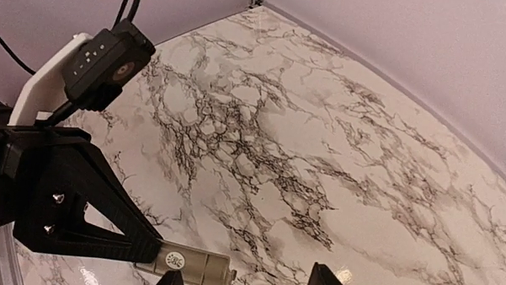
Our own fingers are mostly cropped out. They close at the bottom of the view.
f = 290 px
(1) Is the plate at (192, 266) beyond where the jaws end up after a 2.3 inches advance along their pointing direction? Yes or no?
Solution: no
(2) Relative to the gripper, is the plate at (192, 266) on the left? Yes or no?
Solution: yes
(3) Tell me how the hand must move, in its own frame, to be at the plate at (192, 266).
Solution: left 1.1 inches / down 1.8 inches / forward 1.6 inches
